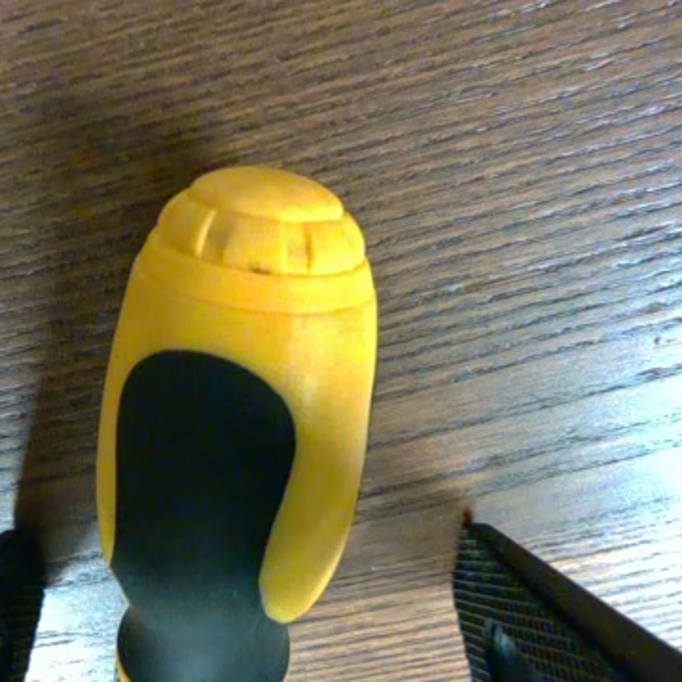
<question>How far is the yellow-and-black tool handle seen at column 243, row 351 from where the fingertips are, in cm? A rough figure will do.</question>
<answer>That's about 5 cm.</answer>
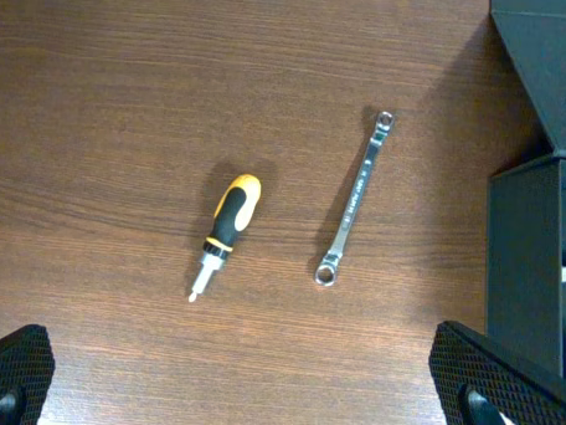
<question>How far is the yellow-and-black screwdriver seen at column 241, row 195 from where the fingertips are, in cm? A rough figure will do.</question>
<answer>That's about 25 cm.</answer>
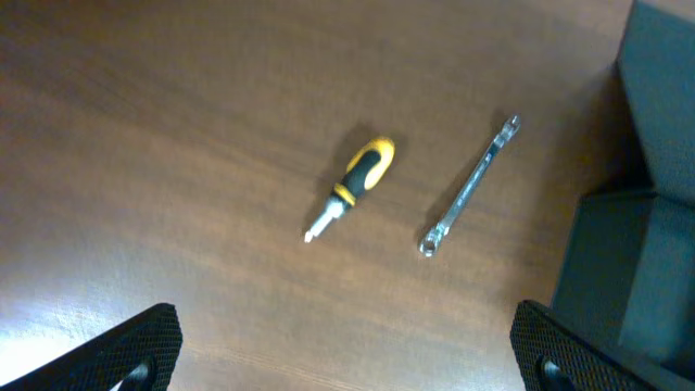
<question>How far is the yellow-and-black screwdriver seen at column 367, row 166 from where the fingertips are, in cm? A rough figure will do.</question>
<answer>That's about 24 cm.</answer>
